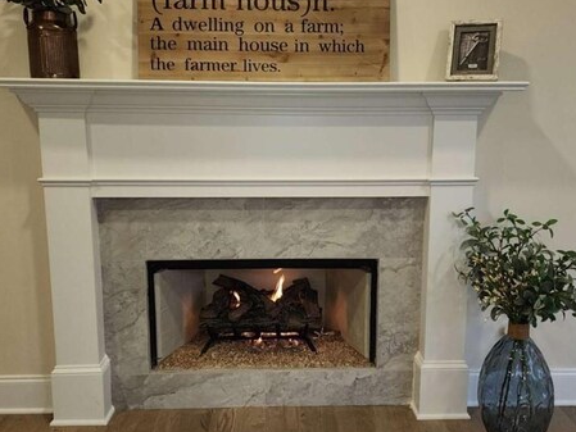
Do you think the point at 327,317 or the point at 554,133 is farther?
the point at 327,317

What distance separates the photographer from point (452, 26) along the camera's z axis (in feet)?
5.90

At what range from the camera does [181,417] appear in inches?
81.6

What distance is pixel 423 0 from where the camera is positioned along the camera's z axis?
187cm

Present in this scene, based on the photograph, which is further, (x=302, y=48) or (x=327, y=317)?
(x=327, y=317)

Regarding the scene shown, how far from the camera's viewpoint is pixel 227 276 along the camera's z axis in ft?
8.07

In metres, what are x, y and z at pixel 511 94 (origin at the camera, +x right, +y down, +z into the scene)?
(0.92, -0.50, 1.93)

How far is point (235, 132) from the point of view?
1883 mm

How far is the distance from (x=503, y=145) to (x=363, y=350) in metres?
1.09

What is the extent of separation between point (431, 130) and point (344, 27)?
532 mm

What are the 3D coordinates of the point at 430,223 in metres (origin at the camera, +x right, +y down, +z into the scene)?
(0.58, 0.03, 1.95)

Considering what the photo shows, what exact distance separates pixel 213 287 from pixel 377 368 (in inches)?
36.2

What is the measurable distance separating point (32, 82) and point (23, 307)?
97 cm

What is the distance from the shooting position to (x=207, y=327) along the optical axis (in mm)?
2361

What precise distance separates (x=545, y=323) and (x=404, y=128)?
1.09 metres

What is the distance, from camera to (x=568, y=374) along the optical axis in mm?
2149

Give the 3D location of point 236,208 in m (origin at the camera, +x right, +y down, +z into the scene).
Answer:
(-0.21, -0.03, 2.00)

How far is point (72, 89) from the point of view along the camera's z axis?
175 cm

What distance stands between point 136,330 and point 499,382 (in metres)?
1.46

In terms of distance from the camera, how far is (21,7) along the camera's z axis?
1877mm
